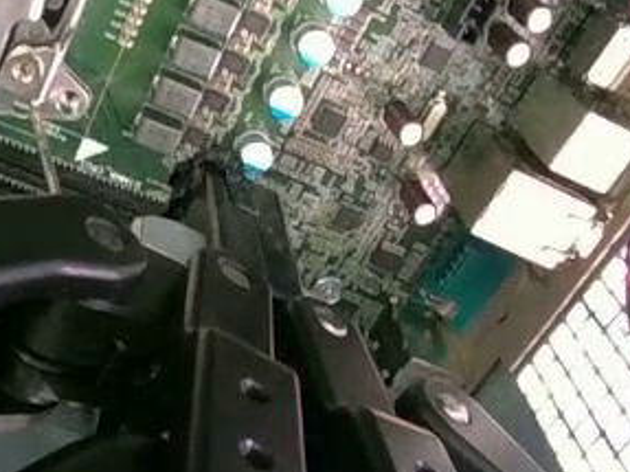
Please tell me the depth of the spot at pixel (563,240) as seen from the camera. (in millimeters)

204 millimeters

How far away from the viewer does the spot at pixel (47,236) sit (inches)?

4.1 inches

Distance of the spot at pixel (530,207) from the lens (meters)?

0.200 meters

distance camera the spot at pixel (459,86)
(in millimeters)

216 millimeters

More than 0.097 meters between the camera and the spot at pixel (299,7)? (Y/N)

Y

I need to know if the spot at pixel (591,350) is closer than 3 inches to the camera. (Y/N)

N

